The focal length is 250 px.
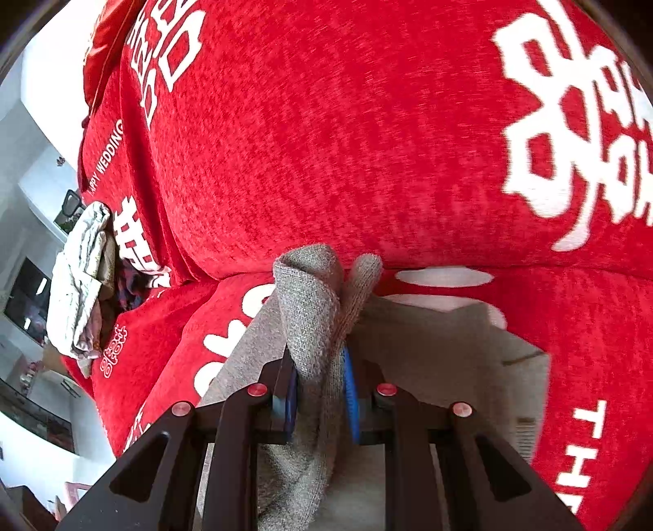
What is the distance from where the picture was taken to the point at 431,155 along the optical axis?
0.13m

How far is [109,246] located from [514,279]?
39.53 inches

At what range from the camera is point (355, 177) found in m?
0.17

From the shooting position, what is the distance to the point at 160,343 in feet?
1.46

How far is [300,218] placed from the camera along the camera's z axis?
0.22 m

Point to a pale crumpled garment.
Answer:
(82,282)

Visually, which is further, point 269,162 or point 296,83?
point 269,162

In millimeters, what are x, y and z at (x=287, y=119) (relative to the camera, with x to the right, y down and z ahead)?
(-25, -119, 160)

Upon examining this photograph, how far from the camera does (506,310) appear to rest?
17.4 cm

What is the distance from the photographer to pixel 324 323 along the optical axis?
3.96 inches

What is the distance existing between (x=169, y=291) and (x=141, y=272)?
22.9cm

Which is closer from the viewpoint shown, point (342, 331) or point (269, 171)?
point (342, 331)

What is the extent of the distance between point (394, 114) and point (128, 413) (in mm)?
621

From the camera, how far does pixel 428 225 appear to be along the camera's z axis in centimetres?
17.2

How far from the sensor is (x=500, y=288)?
19.2cm

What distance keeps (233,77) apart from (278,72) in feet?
0.16

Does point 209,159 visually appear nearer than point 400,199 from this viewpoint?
No

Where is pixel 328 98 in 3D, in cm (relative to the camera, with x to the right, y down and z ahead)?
(0.5, -12.1, 13.7)
